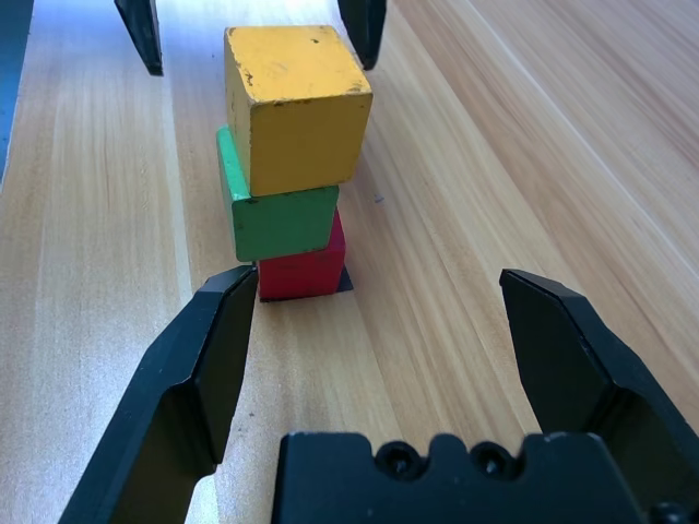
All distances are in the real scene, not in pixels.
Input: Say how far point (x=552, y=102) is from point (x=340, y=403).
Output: It's about 0.318 m.
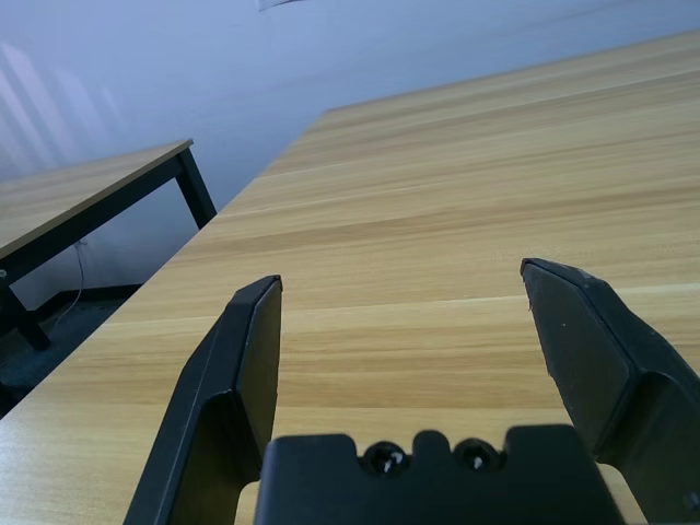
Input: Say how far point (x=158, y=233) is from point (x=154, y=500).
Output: It's about 1.759 m.
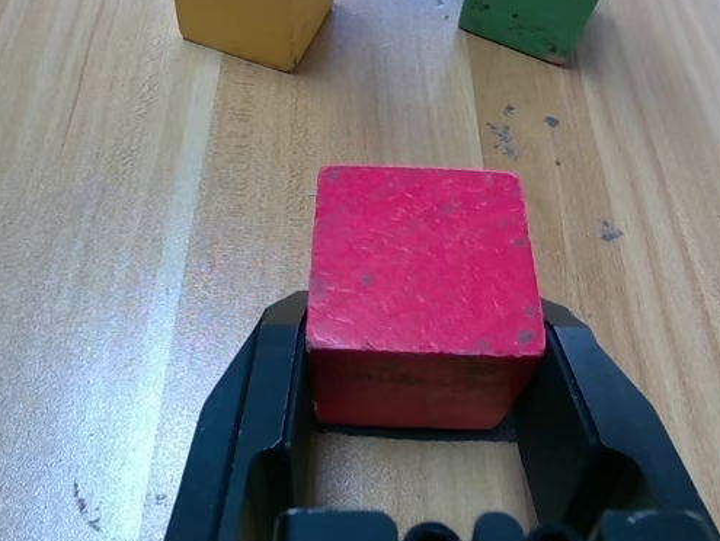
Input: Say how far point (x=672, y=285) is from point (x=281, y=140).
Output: It's about 0.117 m.
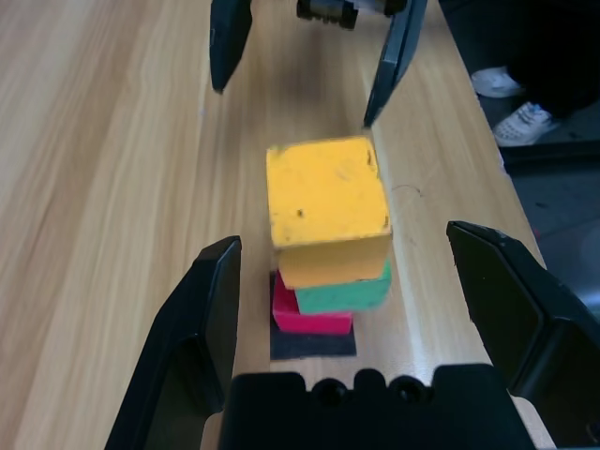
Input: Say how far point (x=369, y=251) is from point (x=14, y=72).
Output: It's about 0.395 m.
